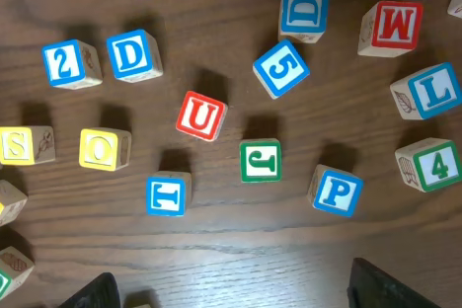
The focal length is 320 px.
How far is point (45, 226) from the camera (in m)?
0.297
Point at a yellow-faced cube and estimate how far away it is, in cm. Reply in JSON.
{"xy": [105, 142], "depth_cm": 24.7}
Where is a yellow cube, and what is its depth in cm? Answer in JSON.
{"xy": [24, 141], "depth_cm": 25.3}
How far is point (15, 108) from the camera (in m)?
0.280
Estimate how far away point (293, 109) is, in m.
0.259
